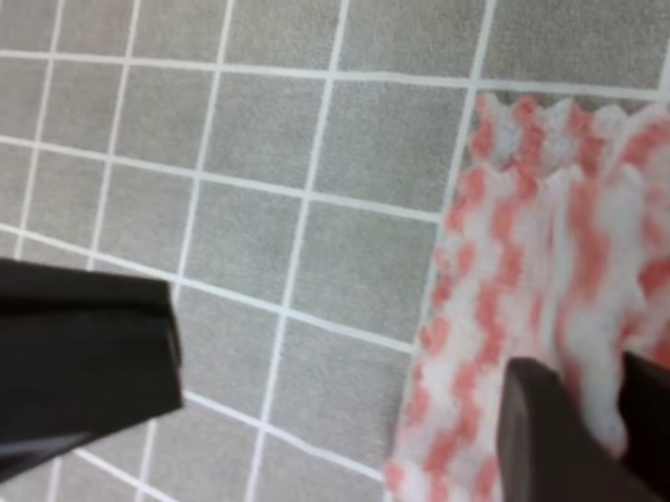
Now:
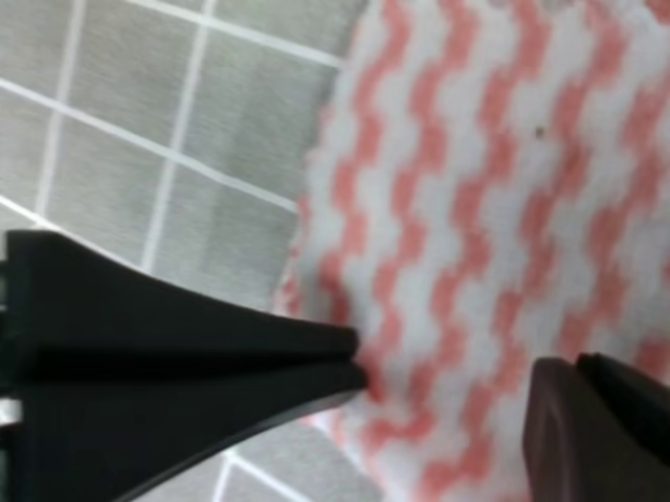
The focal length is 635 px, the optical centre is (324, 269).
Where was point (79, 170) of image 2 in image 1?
[197, 334]
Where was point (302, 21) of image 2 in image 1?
[398, 188]
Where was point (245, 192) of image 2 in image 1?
[355, 338]
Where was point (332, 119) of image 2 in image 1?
[433, 265]
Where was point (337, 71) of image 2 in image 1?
[434, 225]
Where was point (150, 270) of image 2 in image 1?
[265, 420]
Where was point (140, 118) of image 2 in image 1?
[255, 282]
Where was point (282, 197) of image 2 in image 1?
[391, 338]
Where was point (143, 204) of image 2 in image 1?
[258, 358]
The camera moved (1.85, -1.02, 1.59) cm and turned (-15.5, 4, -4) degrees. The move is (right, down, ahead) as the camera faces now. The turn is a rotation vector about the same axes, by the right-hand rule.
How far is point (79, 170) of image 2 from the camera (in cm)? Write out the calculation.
In image 1: (197, 334)
Lens distortion: small
With the camera's turn undone = (197, 334) rotated by (15.5, -4, 4) degrees = (150, 150)
Shift in x = 150 - 79 = 71 px
Pixels from centre = 150 - 324 = -174 px
Depth = (focal length * move right - pixels from centre * move ahead) / shift = (635 * 1.85 - (-174) * 1.59) / 71 = (1174.75 - (-276.66)) / 71 = 1451.41 / 71 = 20.4 cm
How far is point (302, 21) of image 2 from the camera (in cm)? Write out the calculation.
In image 1: (398, 188)
Lens distortion: small
With the camera's turn undone = (398, 188) rotated by (15.5, -4, 4) degrees = (369, 8)
Shift in x = 369 - 302 = 67 px
Pixels from centre = 369 - 324 = 45 px
Depth = (focal length * move right - pixels from centre * move ahead) / shift = (635 * 1.85 - 45 * 1.59) / 67 = (1174.75 - 71.55) / 67 = 1103.2 / 67 = 16.5 cm
